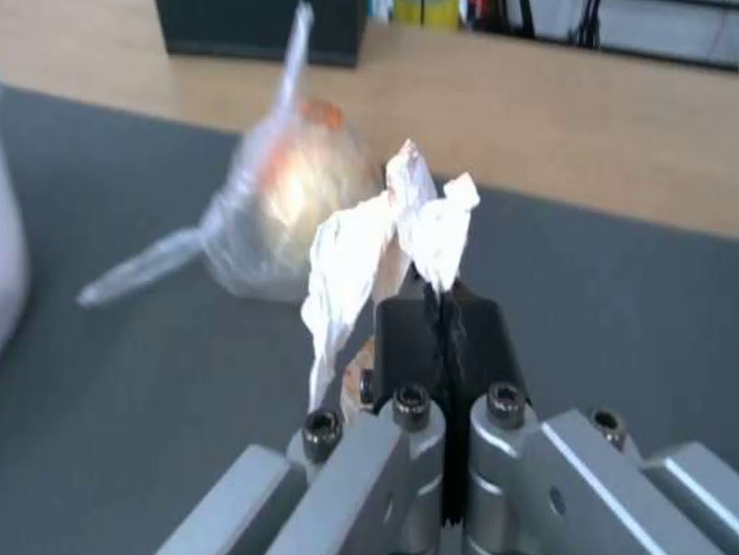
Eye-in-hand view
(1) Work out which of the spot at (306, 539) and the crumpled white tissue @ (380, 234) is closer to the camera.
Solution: Should be the spot at (306, 539).
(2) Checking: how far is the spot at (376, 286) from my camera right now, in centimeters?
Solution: Looks like 14.2 centimeters.
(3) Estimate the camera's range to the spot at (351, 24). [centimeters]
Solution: It's 45.9 centimeters away.
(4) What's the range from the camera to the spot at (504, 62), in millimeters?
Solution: The spot at (504, 62) sits about 511 millimeters away.
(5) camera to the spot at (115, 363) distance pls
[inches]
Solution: About 10.5 inches.
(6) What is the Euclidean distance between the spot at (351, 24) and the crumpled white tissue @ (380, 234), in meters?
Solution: They're about 0.368 meters apart.
